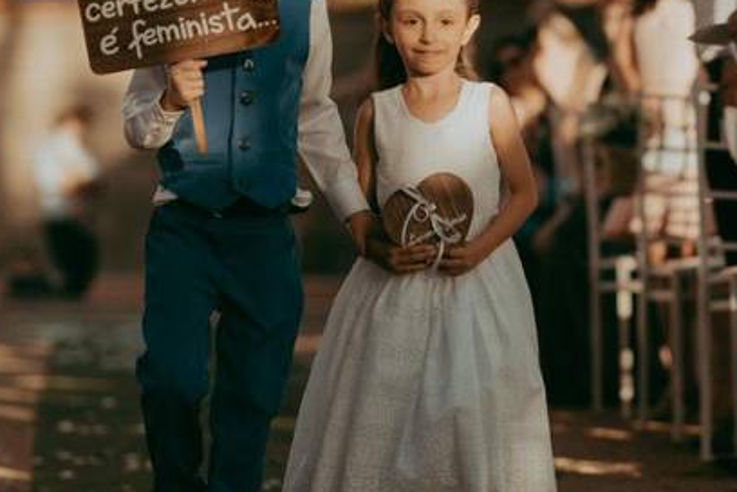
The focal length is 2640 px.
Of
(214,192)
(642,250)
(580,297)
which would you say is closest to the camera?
(214,192)

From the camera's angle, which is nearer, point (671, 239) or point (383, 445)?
point (383, 445)

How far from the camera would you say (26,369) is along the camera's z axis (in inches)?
606

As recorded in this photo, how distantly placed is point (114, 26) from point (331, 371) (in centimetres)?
98

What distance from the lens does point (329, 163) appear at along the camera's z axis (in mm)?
6372

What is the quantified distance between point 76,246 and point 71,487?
628 inches

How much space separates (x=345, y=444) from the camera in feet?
20.7

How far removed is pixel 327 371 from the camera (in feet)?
21.0

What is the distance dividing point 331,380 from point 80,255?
61.5 feet

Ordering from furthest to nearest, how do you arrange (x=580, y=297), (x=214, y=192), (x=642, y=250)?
(x=580, y=297), (x=642, y=250), (x=214, y=192)

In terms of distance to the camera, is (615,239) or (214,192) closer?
(214,192)

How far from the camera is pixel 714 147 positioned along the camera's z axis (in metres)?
9.17

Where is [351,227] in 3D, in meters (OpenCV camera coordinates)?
(-0.04, -0.05, 6.40)

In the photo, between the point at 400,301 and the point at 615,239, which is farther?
the point at 615,239

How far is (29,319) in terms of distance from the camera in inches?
855

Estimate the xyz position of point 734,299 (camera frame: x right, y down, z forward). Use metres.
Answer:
(1.28, 0.19, 9.20)

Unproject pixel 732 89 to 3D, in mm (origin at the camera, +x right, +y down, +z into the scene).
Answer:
(1176, -505, 8497)

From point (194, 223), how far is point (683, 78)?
4.99m

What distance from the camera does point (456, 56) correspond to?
21.5ft

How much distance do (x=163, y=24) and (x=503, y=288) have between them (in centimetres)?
106

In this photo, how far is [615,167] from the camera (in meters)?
11.3

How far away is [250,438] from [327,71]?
3.16 ft

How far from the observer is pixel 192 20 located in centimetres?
612
